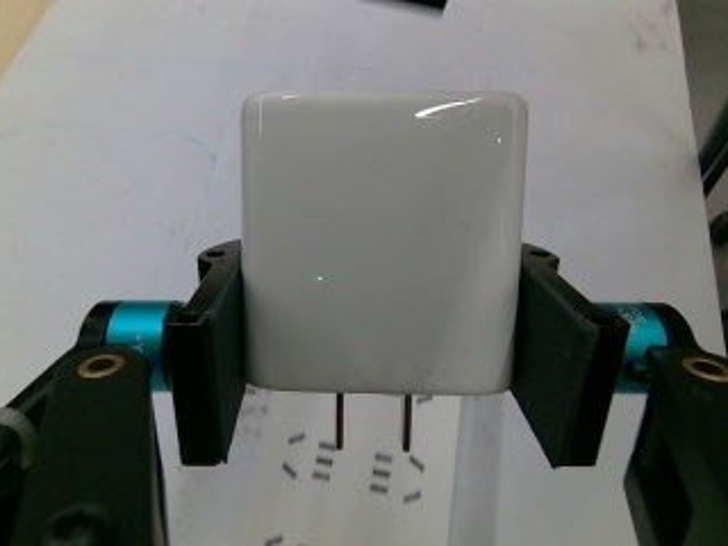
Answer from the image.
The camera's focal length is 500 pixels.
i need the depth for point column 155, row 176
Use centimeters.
33.6
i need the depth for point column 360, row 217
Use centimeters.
7.8
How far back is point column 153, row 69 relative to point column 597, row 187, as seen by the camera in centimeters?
6.2
